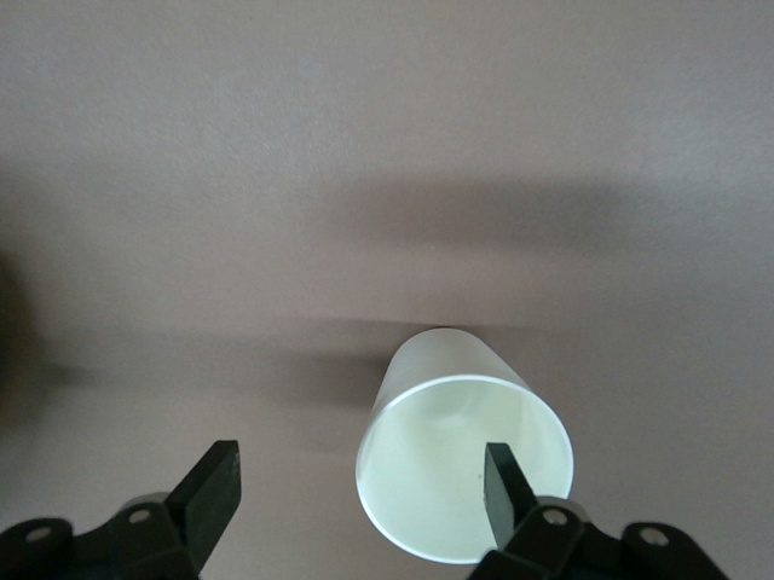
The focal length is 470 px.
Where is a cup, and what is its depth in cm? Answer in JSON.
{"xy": [450, 398], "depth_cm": 24.6}
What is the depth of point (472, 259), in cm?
22.9
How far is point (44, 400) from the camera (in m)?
0.251
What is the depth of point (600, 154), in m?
0.216
